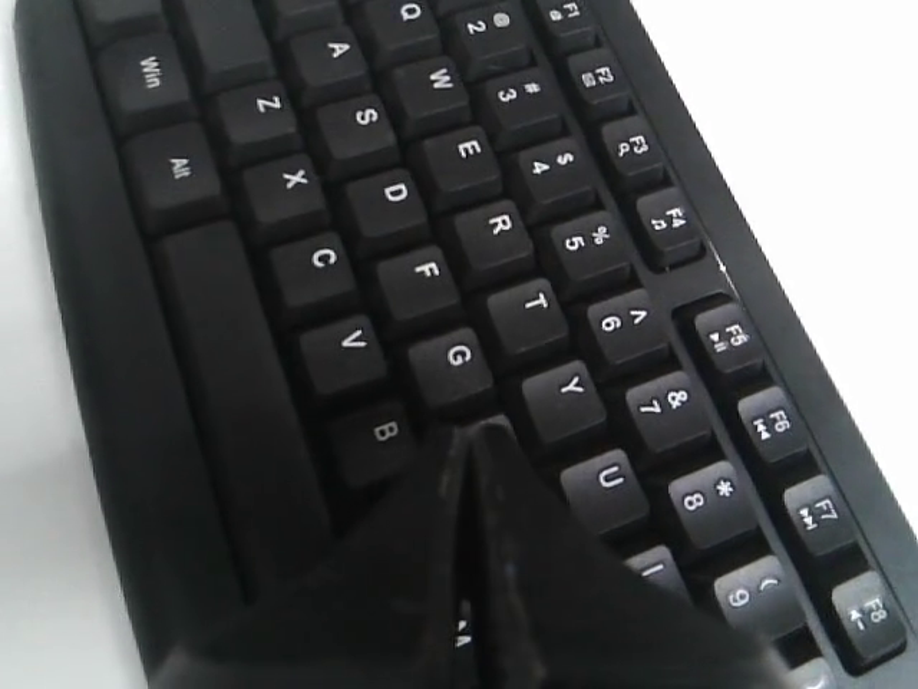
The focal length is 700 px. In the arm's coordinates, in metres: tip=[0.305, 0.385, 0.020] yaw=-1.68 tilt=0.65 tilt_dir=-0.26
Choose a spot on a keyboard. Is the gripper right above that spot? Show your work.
Keyboard: at (346, 226)
Where the gripper would land: (457, 514)
Offset right in the picture ≈ -0.024 m
Offset up in the picture ≈ 0.058 m
Picture right, in the arm's axes = (cos(yaw), sin(yaw)) = (cos(-1.68), sin(-1.68)) = (-0.109, -0.994)
Picture up, in the arm's axes = (-sin(yaw), cos(yaw)) = (0.994, -0.109)
Move = offset right × picture right + offset up × picture up = -0.024 × (-0.109, -0.994) + 0.058 × (0.994, -0.109) = (0.060, 0.018) m
Target = tip + move = (0.305, 0.385) + (0.060, 0.018) = (0.365, 0.403) m
Length of the move = √(0.060² + 0.018²) = 0.063 m
Lined up (within 0.02 m)? 0.063 ≥ 0.02, so no
